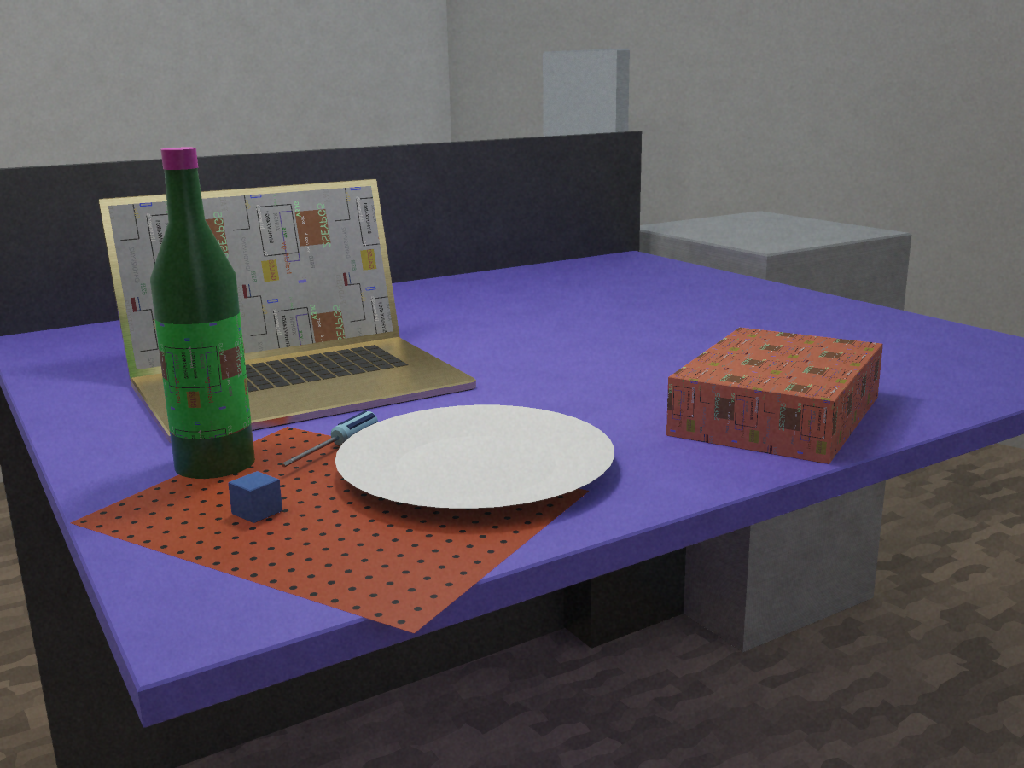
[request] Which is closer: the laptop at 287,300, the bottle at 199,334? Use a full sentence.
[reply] Of the bottle at 199,334 and the laptop at 287,300, the one nearer the lens is the bottle.
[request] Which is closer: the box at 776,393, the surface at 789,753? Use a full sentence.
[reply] Of the surface at 789,753 and the box at 776,393, the one nearer the lens is the box at 776,393.
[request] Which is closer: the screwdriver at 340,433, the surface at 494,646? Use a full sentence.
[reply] Of the surface at 494,646 and the screwdriver at 340,433, the one nearer the lens is the screwdriver at 340,433.
